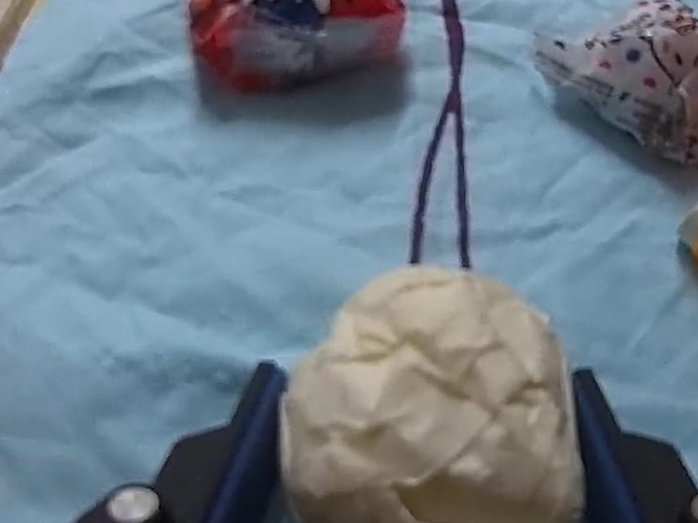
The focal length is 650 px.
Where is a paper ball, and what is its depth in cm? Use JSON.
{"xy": [427, 429], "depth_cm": 8.7}
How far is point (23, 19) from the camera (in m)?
1.347
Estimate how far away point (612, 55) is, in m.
0.176
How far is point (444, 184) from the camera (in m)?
0.165
